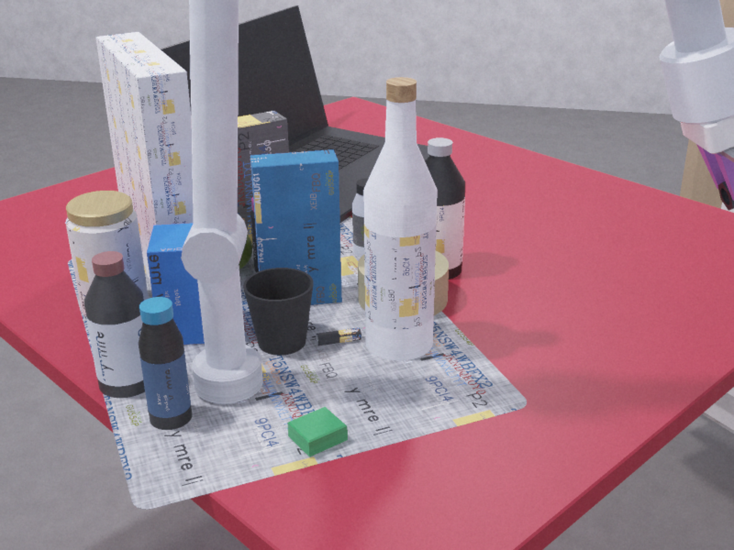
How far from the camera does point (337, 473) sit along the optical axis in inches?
33.27

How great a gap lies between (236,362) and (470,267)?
0.39 m

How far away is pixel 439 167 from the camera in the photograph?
1.11m

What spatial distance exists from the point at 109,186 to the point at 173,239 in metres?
0.50

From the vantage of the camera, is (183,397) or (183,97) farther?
(183,97)

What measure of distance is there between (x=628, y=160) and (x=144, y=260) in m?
2.78

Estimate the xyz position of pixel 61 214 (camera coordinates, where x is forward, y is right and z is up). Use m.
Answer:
(1.363, -0.452, 0.089)

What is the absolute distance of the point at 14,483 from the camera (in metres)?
1.96

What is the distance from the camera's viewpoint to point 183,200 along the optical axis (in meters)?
1.07

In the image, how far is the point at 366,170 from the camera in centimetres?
147.3

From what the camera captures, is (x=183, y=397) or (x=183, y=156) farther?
(x=183, y=156)

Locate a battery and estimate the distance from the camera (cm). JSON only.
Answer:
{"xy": [339, 336], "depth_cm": 103.3}

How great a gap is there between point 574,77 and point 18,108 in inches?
100.26

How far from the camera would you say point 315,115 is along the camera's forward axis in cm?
163.7

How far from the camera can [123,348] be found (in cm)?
92.6

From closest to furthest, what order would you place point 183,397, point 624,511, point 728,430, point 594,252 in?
1. point 183,397
2. point 594,252
3. point 624,511
4. point 728,430

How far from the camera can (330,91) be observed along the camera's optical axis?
4387 millimetres

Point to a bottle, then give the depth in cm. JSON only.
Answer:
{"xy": [400, 236], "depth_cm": 93.8}

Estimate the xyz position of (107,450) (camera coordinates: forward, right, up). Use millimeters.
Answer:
(2057, -579, -393)
